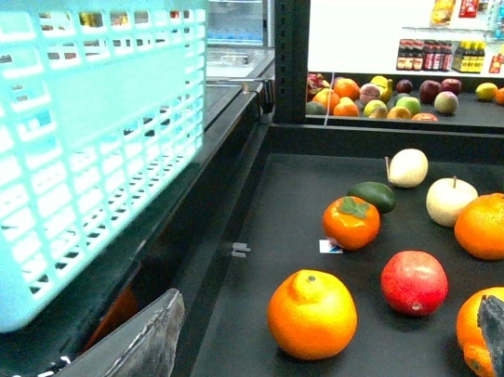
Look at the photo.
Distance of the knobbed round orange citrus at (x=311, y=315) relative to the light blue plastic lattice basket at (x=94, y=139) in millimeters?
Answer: 258 mm
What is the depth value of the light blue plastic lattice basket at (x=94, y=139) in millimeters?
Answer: 245 mm
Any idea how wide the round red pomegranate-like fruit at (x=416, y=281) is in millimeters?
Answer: 85 mm
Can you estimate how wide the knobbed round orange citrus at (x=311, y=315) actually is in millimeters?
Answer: 100 mm
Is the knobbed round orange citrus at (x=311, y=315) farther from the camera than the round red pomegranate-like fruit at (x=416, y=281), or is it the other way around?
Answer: the round red pomegranate-like fruit
